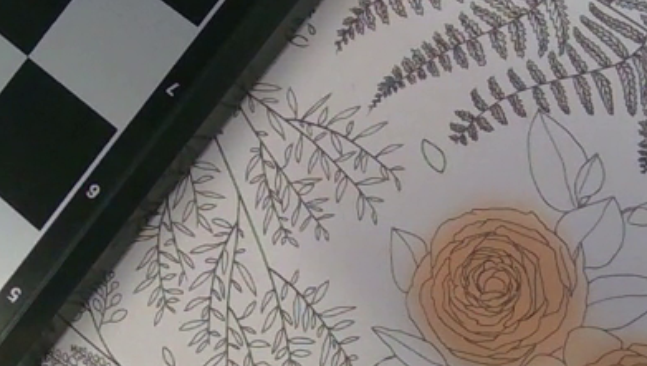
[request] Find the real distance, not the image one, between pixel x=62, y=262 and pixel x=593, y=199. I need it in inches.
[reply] 5 inches
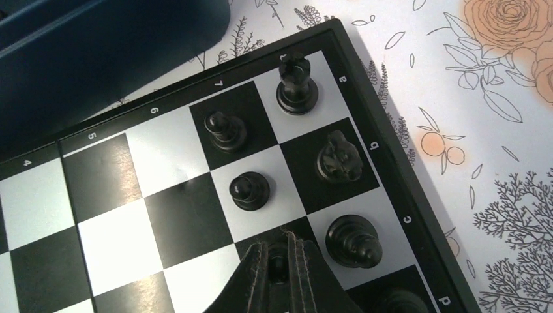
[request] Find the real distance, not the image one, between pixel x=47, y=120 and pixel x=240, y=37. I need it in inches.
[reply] 4 inches
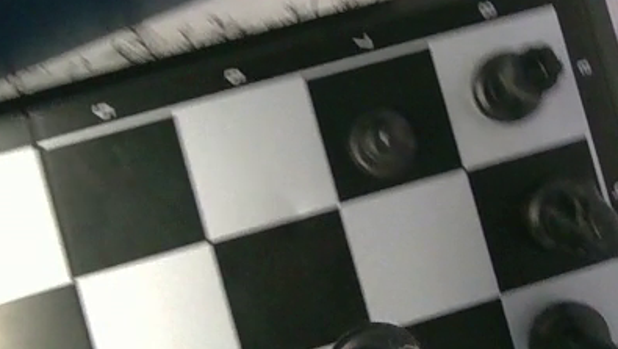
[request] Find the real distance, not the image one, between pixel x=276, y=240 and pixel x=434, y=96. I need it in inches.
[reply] 2 inches
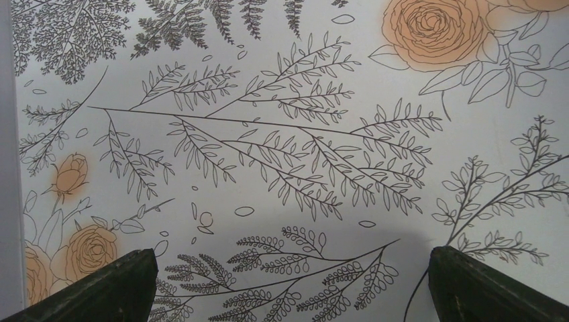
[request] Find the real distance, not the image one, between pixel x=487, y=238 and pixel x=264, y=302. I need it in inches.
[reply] 3 inches
